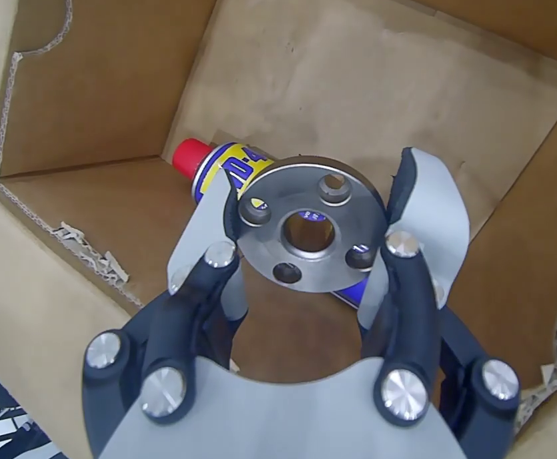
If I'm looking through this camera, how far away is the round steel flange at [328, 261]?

That's 12.4 centimeters.

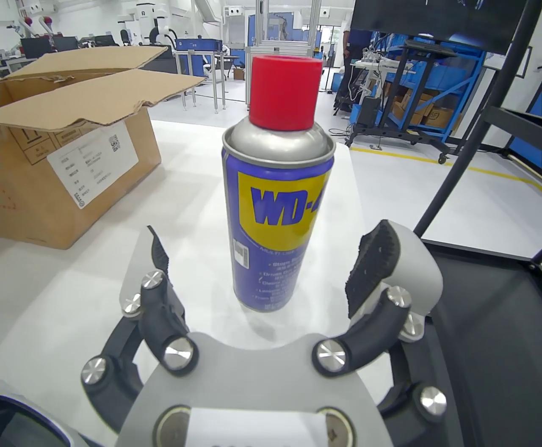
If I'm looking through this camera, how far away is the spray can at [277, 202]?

That's 10.5 centimeters.

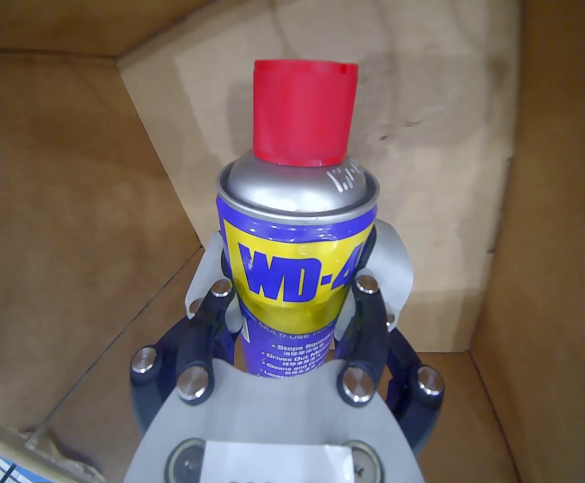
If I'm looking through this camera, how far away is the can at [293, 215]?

That's 6.6 centimeters.

